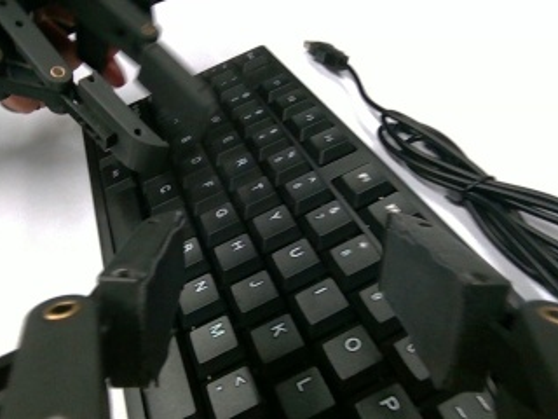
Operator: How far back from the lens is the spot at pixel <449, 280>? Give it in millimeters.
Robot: 71 millimeters
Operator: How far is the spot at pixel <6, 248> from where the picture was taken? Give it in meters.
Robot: 0.190 meters
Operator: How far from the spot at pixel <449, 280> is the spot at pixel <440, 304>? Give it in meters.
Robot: 0.006 meters
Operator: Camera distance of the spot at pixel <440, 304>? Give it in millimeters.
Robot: 74 millimeters
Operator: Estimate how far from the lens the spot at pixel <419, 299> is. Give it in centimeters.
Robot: 8.2 centimeters
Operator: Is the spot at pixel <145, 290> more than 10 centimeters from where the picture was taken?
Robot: no
